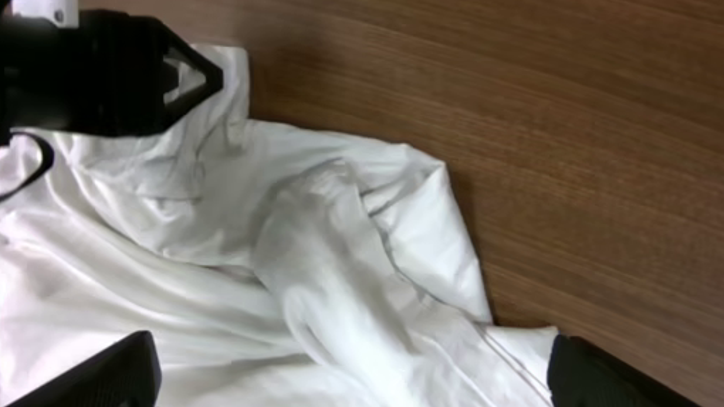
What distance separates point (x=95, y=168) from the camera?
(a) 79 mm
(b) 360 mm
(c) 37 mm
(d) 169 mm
b
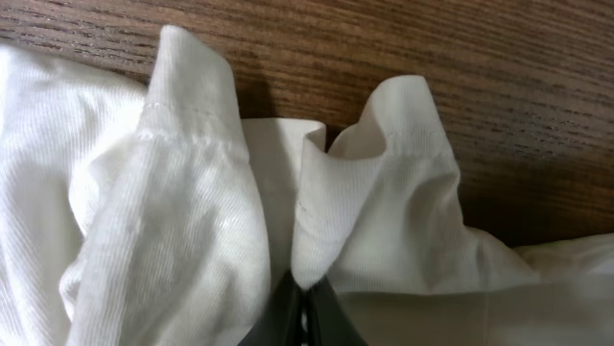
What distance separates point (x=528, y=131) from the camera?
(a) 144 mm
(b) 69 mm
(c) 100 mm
c
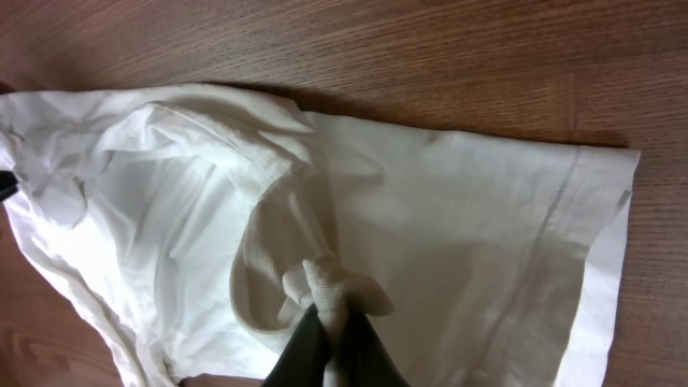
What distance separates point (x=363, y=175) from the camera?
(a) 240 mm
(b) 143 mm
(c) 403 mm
a
